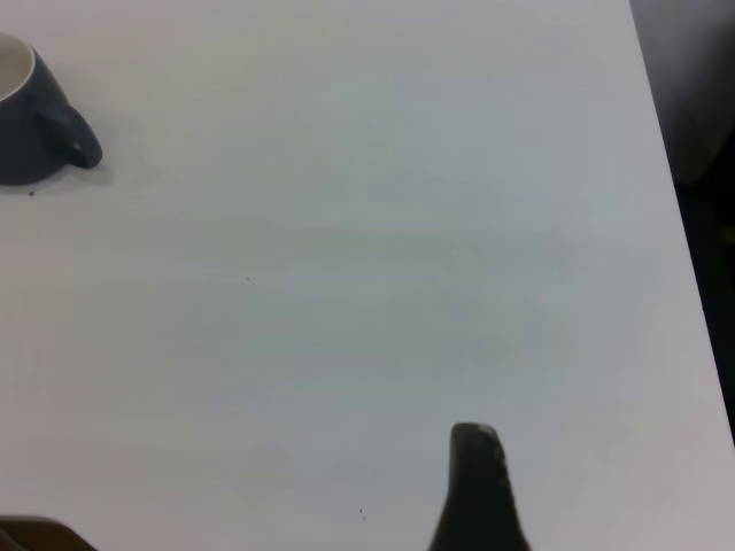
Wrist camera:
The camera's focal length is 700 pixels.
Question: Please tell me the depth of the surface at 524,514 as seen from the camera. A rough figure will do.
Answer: 45 cm

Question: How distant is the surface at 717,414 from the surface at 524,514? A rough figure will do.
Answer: 16 cm

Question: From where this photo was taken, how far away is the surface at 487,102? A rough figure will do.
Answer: 62 cm

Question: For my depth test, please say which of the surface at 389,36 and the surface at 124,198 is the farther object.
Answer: the surface at 389,36

